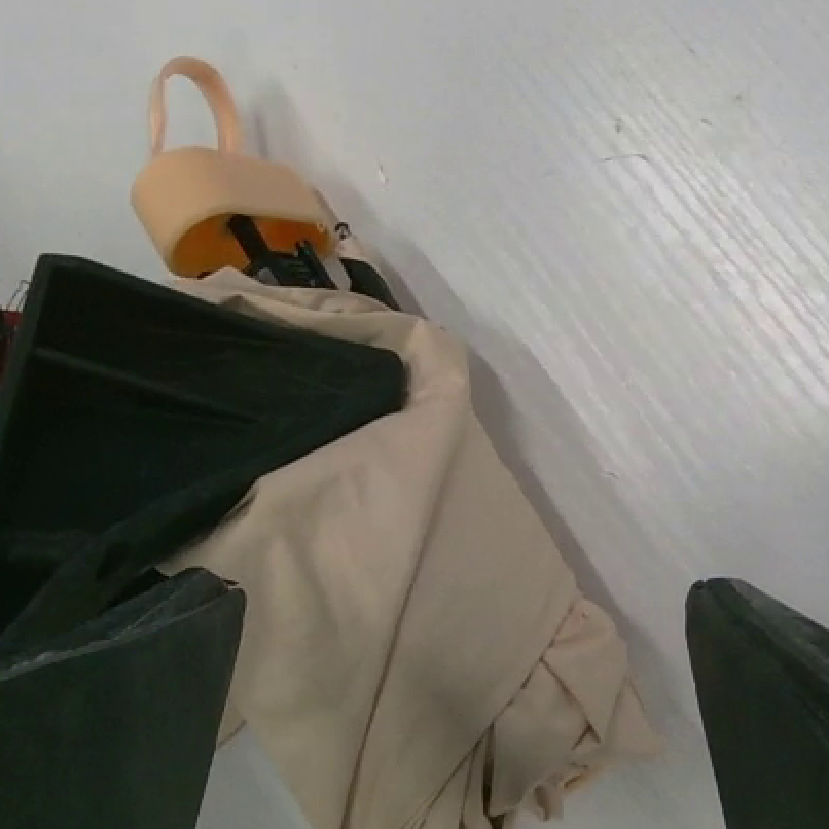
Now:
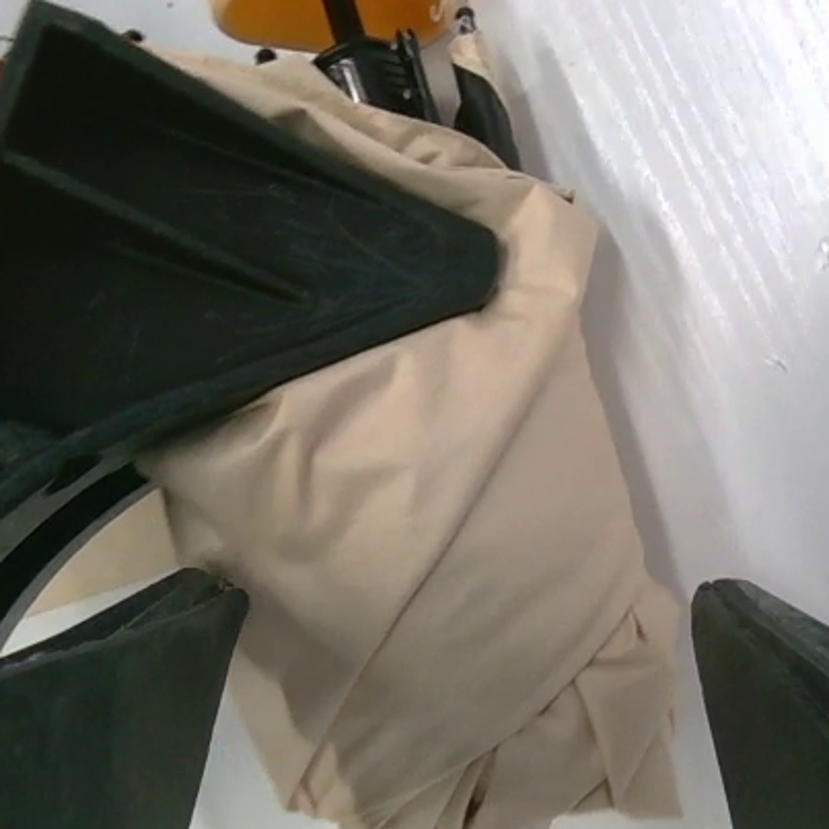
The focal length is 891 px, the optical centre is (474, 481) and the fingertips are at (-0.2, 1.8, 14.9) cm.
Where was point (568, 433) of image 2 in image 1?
[488, 476]
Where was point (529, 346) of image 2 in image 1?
[441, 422]
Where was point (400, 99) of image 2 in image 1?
[307, 285]
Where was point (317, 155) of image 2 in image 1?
[256, 323]
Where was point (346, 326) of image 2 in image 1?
[301, 430]
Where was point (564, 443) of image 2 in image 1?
[486, 484]
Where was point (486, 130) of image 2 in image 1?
[373, 294]
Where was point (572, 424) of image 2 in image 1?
[489, 470]
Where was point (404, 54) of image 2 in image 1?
[304, 256]
